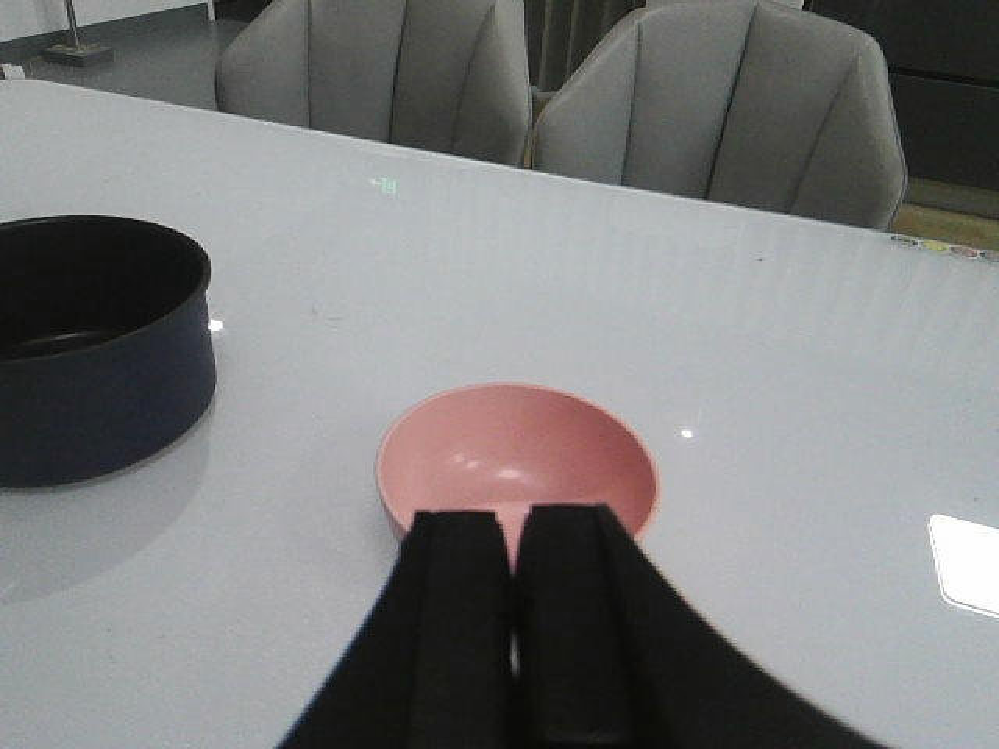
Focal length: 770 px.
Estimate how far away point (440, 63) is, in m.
1.144
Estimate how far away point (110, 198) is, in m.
0.735
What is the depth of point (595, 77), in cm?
105.9
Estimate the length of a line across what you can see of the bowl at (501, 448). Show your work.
Actual size ≈ 13.5 cm
Edge pixels: (376, 471), (656, 471)
Size in the image = 656 − 376 = 280 px
